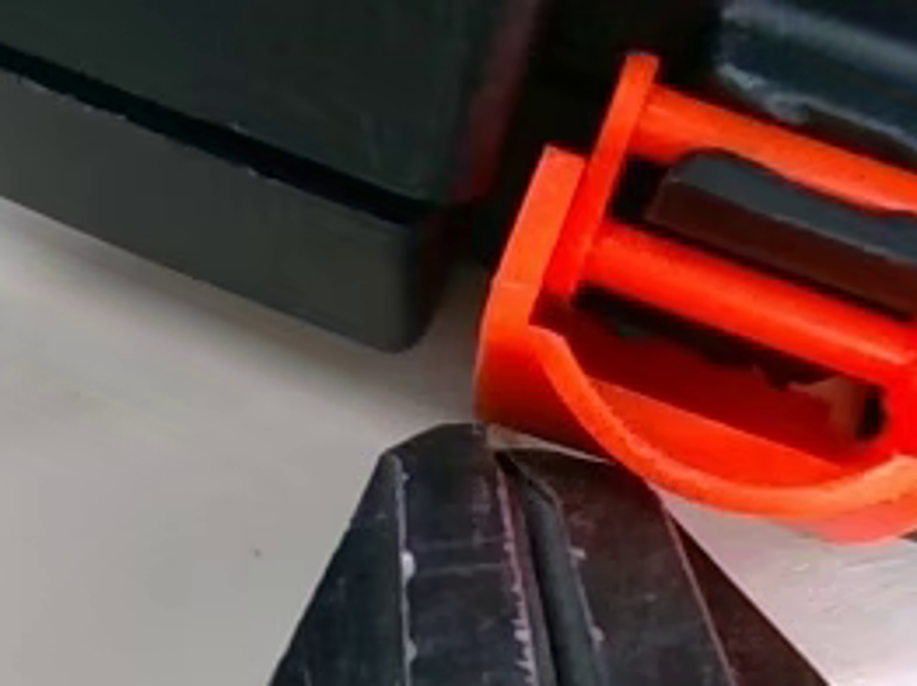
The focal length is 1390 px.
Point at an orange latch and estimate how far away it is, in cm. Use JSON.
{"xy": [747, 309], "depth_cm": 7.6}
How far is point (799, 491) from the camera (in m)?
0.075
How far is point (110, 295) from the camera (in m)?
0.120
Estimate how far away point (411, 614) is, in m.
0.072
